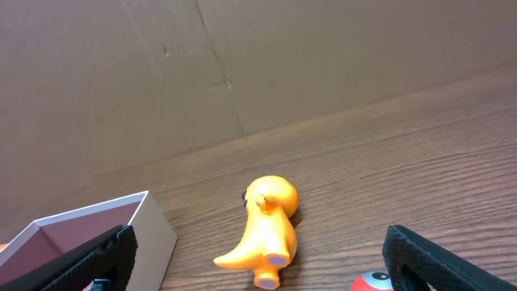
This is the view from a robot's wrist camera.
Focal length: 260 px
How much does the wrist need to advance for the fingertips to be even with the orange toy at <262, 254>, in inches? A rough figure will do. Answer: 5
